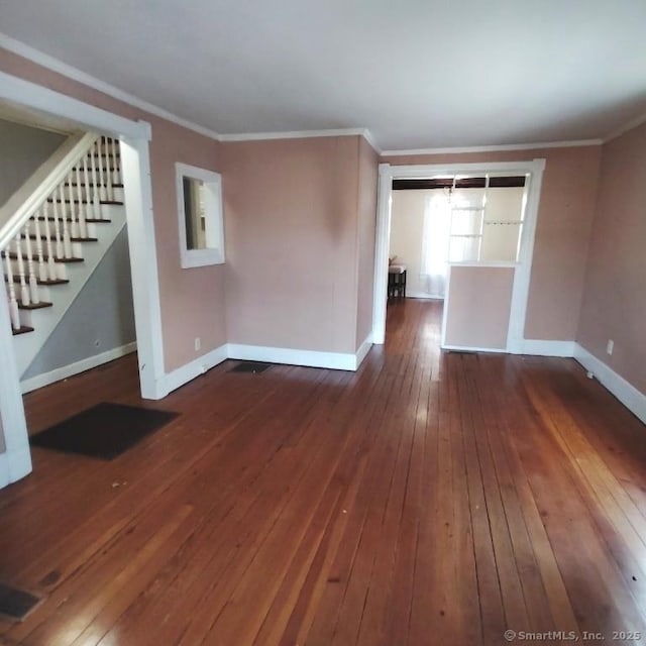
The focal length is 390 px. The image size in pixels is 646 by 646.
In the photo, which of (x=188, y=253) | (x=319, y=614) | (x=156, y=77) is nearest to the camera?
(x=319, y=614)

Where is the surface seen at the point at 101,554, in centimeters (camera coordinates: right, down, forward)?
(-98, 102, 174)

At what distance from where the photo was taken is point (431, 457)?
2541 mm

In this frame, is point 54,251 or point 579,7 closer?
point 579,7

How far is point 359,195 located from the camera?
12.5 ft

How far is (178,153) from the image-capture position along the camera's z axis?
11.3ft

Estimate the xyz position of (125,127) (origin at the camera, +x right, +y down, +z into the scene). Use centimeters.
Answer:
(-142, -140, 283)

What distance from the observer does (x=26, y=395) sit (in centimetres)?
338

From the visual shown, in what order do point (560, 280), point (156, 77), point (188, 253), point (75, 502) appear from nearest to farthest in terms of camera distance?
point (75, 502) < point (156, 77) < point (188, 253) < point (560, 280)

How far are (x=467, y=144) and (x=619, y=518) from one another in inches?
148

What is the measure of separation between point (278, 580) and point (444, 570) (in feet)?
2.32

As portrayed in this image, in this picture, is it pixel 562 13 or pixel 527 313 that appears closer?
pixel 562 13

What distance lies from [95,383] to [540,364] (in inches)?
181

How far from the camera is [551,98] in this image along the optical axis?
2842 millimetres

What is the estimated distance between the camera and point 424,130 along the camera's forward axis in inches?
147

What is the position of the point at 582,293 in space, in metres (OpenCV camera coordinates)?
(2.91, -0.33, 4.40)

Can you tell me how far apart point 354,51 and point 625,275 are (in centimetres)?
304

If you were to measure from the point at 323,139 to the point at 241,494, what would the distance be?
316cm

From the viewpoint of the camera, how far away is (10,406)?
7.17 feet

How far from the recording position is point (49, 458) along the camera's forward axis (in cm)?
246

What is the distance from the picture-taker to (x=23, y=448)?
2268mm

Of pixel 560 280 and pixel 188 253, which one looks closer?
pixel 188 253

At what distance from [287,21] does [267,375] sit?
2921mm
